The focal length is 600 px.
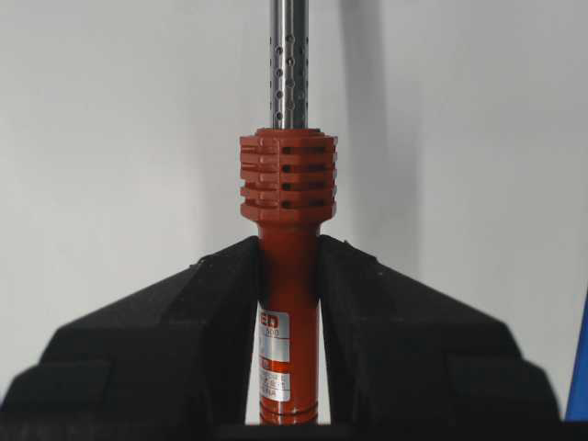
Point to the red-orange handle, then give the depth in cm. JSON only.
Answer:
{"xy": [288, 194], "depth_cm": 14.7}

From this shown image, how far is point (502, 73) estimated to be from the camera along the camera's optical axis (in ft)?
0.649

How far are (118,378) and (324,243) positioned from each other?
8.4 cm

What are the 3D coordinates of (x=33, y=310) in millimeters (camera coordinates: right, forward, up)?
(-93, 216, -30)

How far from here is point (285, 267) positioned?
0.502 ft

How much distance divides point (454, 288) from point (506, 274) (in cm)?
2.0

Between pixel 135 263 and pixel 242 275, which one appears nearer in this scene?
pixel 242 275

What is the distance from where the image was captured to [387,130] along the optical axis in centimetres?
20.1

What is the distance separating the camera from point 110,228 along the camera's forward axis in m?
0.207

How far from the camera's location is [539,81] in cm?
20.0

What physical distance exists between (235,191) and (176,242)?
0.028m

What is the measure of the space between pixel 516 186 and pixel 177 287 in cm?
14.6

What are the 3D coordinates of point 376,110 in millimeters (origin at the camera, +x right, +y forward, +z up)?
(29, 199, 39)

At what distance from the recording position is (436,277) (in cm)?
22.0

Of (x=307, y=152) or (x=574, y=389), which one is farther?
(x=574, y=389)

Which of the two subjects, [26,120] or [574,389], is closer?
[26,120]

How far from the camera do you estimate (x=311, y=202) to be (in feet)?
0.495

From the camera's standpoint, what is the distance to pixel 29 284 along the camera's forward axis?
21.2 centimetres
